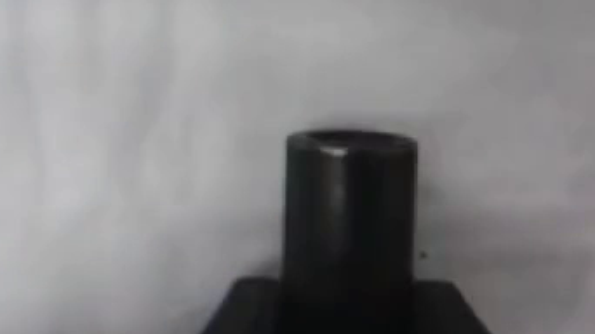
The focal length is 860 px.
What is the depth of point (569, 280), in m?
0.132
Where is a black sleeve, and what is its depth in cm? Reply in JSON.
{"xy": [352, 237], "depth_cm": 11.2}
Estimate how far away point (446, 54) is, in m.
0.126
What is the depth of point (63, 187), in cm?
12.0
